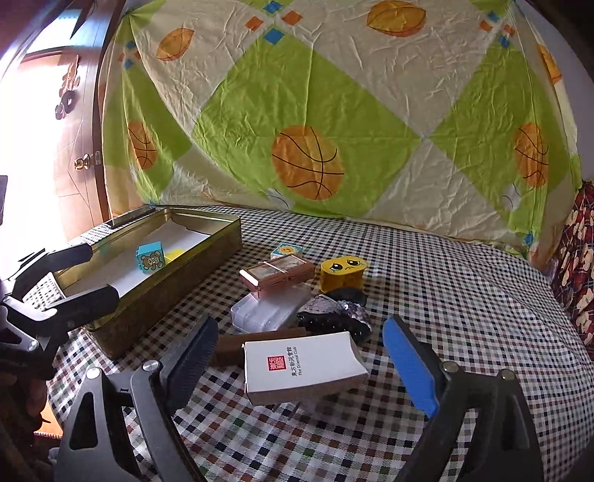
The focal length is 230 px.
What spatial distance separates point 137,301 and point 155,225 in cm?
26.9

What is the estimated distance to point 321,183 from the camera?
45.6 cm

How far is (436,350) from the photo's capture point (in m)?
0.189

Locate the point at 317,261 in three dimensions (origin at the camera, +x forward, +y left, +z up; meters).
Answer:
(0.347, -0.027, -0.010)

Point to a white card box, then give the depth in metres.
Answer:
(300, 366), 0.131 metres

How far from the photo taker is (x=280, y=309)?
0.705 ft

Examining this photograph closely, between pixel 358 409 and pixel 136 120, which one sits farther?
pixel 136 120

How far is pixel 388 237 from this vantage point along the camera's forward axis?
43.5 cm

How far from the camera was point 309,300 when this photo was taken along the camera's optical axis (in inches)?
9.18

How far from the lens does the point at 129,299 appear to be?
0.170m

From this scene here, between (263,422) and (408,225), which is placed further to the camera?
(408,225)

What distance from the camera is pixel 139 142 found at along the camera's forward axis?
0.498m

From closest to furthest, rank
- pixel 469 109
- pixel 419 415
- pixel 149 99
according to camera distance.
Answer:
pixel 419 415 → pixel 469 109 → pixel 149 99

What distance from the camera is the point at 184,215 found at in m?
0.408

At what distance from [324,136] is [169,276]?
1.230 feet

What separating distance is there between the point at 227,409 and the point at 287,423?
1.83 inches

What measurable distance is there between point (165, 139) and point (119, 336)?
560 mm

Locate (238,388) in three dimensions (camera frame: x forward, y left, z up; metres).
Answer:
(0.157, 0.049, -0.107)
